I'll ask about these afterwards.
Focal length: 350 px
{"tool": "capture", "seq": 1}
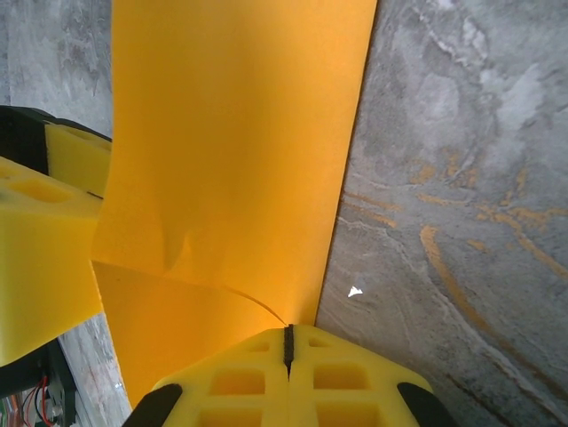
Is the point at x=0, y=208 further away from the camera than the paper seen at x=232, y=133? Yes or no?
no
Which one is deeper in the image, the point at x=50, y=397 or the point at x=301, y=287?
the point at x=50, y=397
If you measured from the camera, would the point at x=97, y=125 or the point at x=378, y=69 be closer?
the point at x=378, y=69
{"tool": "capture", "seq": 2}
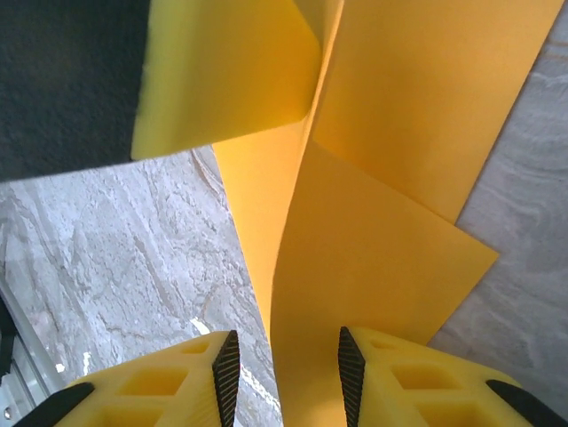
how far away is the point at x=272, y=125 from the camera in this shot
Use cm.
roughly 6.6 cm
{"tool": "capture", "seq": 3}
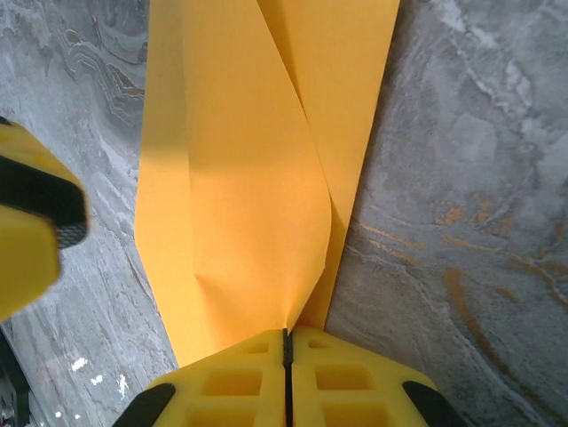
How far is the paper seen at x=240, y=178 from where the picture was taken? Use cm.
roughly 9.6 cm
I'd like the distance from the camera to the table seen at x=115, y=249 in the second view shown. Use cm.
roughly 18.2 cm
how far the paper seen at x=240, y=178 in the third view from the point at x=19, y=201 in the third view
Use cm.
roughly 5.2 cm
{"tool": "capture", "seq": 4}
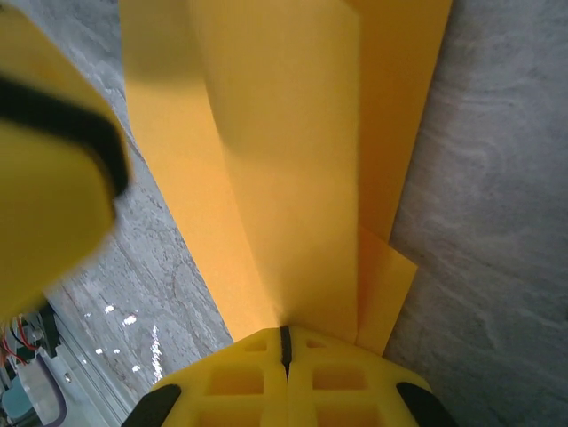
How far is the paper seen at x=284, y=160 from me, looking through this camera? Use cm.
roughly 7.5 cm
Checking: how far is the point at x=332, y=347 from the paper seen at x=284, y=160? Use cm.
roughly 4.3 cm
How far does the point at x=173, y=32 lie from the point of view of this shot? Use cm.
roughly 8.7 cm
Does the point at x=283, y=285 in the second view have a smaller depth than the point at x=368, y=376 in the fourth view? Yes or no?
no
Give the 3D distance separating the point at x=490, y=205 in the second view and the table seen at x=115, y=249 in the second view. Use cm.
roughly 17.2 cm
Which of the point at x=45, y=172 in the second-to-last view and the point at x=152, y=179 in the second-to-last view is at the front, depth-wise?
the point at x=45, y=172 in the second-to-last view
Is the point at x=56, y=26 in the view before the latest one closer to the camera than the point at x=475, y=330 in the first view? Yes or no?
no
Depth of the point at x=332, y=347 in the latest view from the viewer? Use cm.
roughly 7.7 cm
